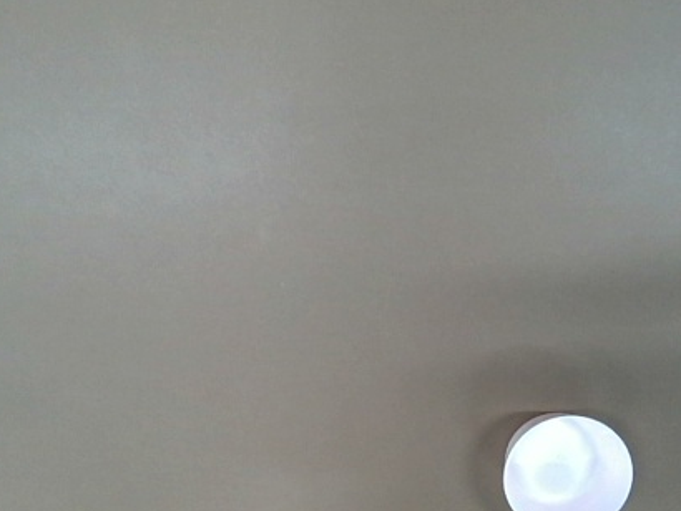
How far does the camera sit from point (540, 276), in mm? ~614 millimetres
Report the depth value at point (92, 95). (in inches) ~24.2 inches
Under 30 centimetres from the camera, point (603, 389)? no
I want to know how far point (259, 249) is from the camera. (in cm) ~62.0 centimetres
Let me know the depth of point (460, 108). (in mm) ~605 millimetres
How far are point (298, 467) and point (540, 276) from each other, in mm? ~303 millimetres
